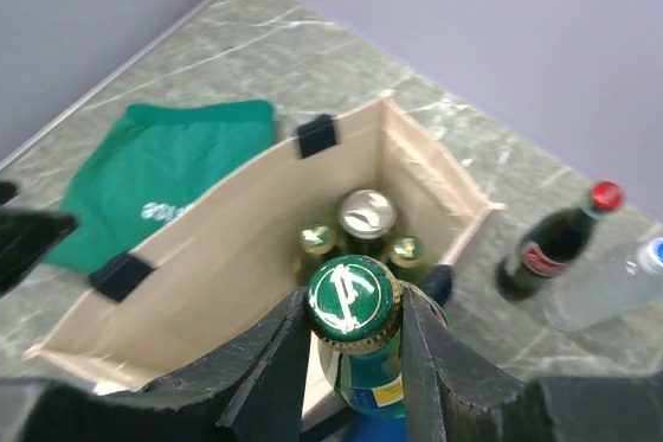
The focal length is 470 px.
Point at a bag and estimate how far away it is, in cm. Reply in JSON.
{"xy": [203, 279], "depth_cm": 42.3}
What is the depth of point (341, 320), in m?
0.113
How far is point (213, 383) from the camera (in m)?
0.076
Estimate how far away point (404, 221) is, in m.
0.520
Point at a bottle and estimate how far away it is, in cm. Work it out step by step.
Location: (549, 247)
Endpoints: (541, 222), (577, 258)
Size in pixels = √((577 - 541)² + (258 - 222)²) = 51 px
Actual size ≈ 5.0 cm
Distance = focal length · actual size / size in pixels = 470 · 5.0 / 51 = 46.1 cm
